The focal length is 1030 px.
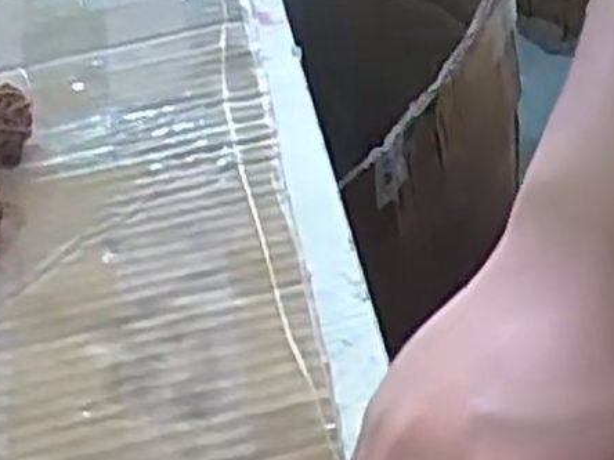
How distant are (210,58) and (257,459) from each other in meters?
0.228

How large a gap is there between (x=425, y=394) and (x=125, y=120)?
279 mm

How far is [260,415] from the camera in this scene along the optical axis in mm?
395

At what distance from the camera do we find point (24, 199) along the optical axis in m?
0.482

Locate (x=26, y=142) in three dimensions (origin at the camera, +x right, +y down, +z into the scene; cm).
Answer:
(-13.5, -4.2, 50.6)

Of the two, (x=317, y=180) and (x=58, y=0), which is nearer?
(x=317, y=180)

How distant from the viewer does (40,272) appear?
459mm

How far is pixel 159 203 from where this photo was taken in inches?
18.70

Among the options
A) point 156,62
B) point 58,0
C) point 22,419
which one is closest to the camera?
point 22,419

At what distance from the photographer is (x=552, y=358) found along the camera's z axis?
26.4 centimetres

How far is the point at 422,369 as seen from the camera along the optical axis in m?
0.286

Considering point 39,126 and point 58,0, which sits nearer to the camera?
point 39,126

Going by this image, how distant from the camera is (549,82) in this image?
155.9cm

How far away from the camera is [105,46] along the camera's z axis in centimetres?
54.7

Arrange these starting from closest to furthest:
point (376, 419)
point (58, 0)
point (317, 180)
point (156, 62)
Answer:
point (376, 419)
point (317, 180)
point (156, 62)
point (58, 0)

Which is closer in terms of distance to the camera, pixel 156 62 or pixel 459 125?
pixel 156 62

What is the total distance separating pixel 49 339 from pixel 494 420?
23.2 cm

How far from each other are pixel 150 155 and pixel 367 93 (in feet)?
2.154

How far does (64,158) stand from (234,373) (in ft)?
0.507

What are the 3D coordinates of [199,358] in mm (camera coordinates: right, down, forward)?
(-43, 51, 417)

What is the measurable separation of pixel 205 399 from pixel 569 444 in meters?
0.181

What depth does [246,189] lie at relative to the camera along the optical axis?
0.472 m

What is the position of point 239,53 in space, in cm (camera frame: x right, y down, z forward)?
(-3.4, -9.1, 53.1)
